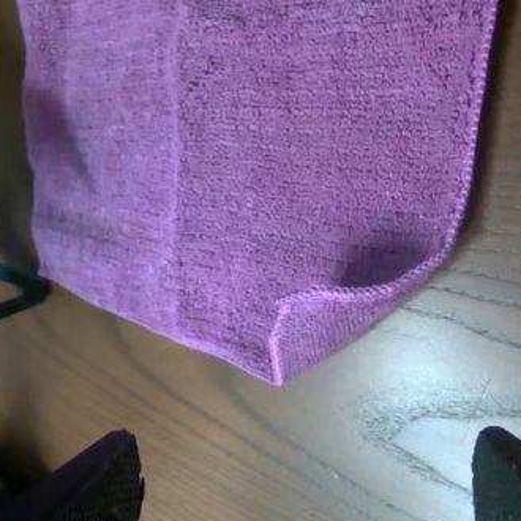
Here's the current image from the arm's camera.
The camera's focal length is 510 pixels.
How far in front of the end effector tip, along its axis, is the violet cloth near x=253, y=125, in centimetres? 16.6 cm
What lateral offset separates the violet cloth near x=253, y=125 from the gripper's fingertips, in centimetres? Left: 2.2 cm
